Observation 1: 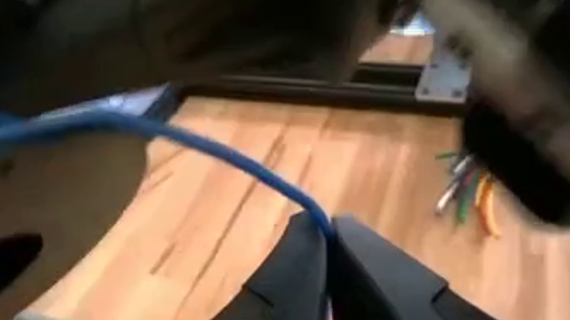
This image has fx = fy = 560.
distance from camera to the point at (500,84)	0.117 meters.
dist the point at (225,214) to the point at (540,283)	0.276 meters.
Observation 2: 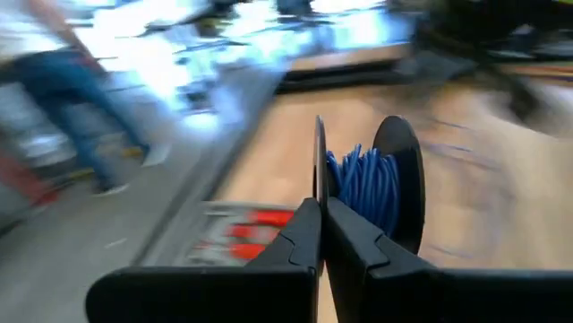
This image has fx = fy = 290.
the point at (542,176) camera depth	0.364 meters.
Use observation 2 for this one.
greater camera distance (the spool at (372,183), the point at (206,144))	The point at (206,144).
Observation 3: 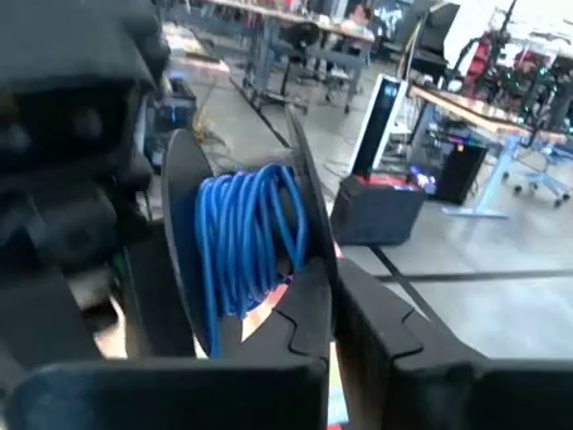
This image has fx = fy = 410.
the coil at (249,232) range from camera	0.111 meters.
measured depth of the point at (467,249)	2.769 meters.
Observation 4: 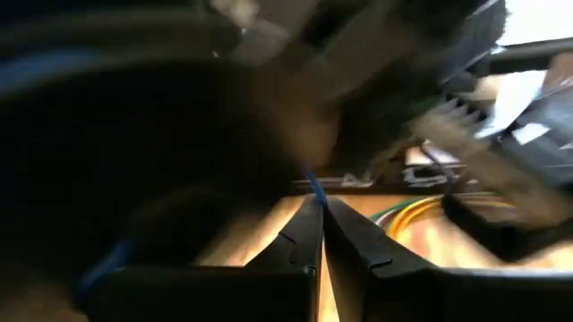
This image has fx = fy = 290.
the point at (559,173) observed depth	0.086 meters.
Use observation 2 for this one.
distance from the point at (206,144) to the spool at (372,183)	2.413 meters.
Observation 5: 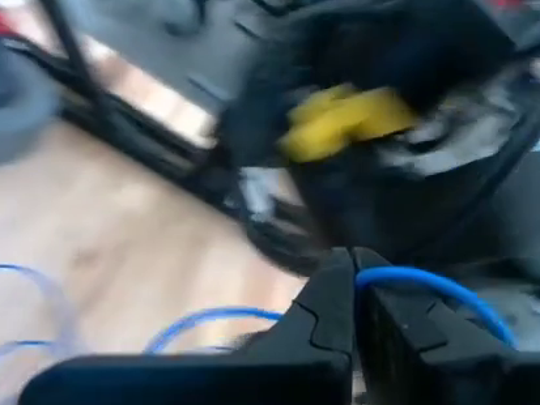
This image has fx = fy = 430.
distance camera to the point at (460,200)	0.150 meters.
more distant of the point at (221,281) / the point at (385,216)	The point at (221,281).
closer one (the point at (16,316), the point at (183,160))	The point at (16,316).
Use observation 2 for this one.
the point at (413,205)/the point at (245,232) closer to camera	The point at (413,205).
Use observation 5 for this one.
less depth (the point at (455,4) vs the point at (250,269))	The point at (455,4).
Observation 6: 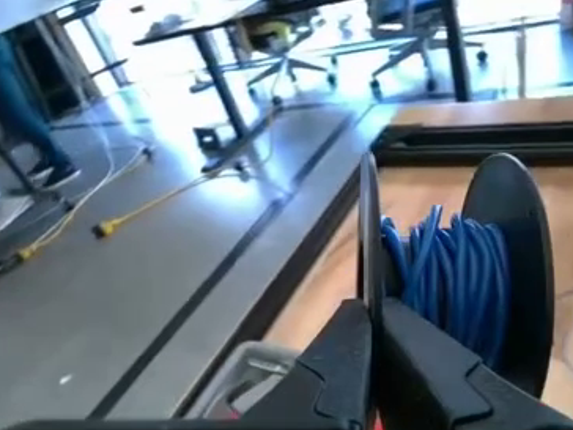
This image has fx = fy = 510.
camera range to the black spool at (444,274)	0.122 meters.
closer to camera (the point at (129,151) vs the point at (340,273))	The point at (340,273).
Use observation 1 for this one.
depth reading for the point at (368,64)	0.705 meters.
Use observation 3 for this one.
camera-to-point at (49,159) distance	0.116 meters.
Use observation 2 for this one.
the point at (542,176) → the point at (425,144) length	0.151 meters.
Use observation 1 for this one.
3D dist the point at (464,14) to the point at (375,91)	0.553 meters.
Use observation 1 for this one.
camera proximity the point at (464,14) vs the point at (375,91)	The point at (464,14).
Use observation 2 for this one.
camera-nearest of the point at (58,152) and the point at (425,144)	The point at (425,144).
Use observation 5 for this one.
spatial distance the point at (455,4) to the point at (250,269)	0.424 meters.
